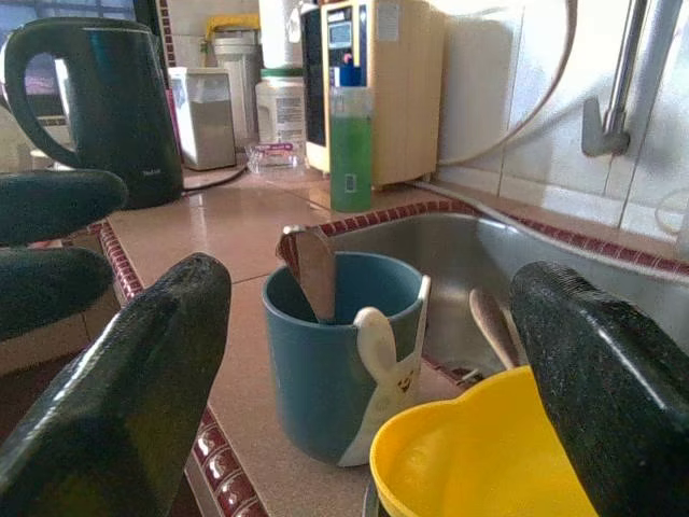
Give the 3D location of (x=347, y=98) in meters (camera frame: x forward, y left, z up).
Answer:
(0.578, -0.001, 0.204)

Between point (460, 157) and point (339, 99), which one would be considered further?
point (460, 157)

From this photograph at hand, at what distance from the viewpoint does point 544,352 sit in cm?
8.5

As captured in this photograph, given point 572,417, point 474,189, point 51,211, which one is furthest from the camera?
point 474,189

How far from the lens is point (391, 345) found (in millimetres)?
193

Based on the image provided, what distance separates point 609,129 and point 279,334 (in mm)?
498

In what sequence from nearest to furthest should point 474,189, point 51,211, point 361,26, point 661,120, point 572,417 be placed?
point 572,417 → point 51,211 → point 661,120 → point 361,26 → point 474,189

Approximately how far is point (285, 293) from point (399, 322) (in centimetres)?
7.4

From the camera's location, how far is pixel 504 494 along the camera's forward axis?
0.567ft

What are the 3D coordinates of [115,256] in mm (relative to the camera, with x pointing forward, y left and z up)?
(504, 269, -6)

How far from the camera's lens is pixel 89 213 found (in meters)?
0.181

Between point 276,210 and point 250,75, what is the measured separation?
545 millimetres

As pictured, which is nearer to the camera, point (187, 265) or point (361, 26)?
point (187, 265)

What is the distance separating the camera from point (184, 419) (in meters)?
0.073

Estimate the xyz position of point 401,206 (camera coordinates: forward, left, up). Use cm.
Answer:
(66.4, -8.3, 6.9)

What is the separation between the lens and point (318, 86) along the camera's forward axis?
75.9 centimetres

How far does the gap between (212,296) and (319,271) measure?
0.137 m

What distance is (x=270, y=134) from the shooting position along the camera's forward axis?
92.1 centimetres

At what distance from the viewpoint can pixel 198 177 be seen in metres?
0.852

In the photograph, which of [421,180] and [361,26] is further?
[421,180]

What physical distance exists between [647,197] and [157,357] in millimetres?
623

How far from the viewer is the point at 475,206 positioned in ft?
2.150

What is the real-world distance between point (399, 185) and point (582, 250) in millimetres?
328
